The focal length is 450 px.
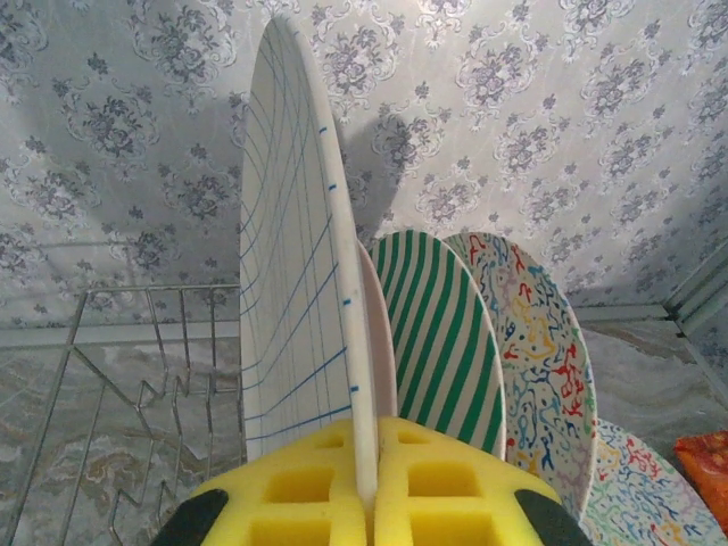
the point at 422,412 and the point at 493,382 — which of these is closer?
the point at 493,382

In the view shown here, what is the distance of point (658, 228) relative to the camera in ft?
1.752

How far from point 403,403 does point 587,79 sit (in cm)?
30.5

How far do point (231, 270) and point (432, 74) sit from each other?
10.66 inches

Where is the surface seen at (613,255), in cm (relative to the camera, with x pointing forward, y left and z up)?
(55.9, -31.4, 2.3)

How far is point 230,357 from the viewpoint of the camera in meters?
0.470

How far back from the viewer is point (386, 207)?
436mm

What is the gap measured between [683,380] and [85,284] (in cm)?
69.6

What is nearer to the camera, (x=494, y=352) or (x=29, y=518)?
(x=494, y=352)

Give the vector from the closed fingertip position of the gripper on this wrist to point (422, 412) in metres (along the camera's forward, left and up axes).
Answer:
(0.183, -0.034, -0.051)

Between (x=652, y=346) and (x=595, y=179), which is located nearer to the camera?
(x=595, y=179)

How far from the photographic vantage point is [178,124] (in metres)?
0.337

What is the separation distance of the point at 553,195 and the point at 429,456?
445 millimetres

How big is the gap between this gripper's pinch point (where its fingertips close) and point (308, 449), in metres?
0.021

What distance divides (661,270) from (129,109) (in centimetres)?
65.3

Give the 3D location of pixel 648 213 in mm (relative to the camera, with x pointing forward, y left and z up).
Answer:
(510, -328, 70)

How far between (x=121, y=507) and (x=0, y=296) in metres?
0.243

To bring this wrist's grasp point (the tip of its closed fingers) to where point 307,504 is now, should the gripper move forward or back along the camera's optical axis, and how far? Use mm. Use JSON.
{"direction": "back", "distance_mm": 33}

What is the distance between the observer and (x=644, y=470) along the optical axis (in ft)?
1.483

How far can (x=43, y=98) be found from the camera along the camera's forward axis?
307mm

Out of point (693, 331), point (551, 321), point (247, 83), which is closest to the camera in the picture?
point (551, 321)

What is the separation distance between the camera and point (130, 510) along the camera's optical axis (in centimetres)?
36.1

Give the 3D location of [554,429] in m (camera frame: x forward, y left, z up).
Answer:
(0.257, -0.110, -0.091)

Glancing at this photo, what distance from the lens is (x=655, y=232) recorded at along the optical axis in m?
0.539

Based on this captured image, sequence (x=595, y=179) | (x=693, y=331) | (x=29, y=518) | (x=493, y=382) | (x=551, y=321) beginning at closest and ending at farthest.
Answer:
1. (x=493, y=382)
2. (x=551, y=321)
3. (x=29, y=518)
4. (x=595, y=179)
5. (x=693, y=331)

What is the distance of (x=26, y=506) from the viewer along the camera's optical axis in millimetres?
351

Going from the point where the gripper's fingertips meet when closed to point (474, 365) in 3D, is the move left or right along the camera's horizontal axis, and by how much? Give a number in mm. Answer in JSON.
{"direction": "right", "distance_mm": 57}
